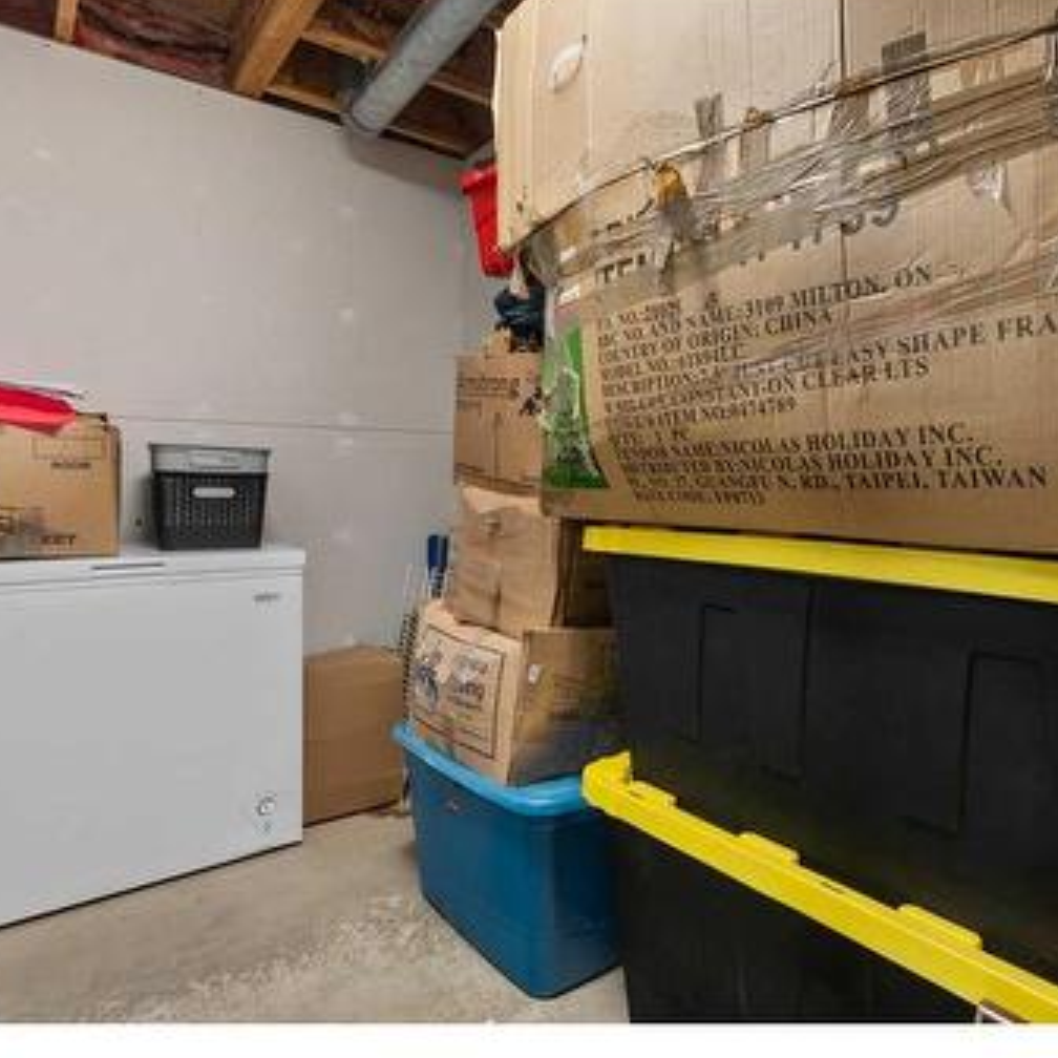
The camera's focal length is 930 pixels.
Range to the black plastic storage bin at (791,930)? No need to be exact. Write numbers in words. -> Nine hundred twenty-nine millimetres.
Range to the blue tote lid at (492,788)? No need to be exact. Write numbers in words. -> One thousand three hundred thirty millimetres.
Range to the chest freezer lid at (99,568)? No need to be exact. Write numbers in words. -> One thousand six hundred thirty-four millimetres.
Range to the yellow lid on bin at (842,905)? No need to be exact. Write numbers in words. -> Eight hundred sixty millimetres.
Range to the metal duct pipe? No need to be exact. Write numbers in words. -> One thousand eight hundred forty-eight millimetres.
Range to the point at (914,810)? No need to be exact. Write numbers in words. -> Eight hundred thirty-five millimetres.
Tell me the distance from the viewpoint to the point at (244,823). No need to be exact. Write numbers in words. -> One thousand seven hundred ninety-two millimetres.
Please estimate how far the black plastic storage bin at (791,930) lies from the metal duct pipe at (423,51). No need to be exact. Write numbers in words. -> One thousand seven hundred thirteen millimetres.
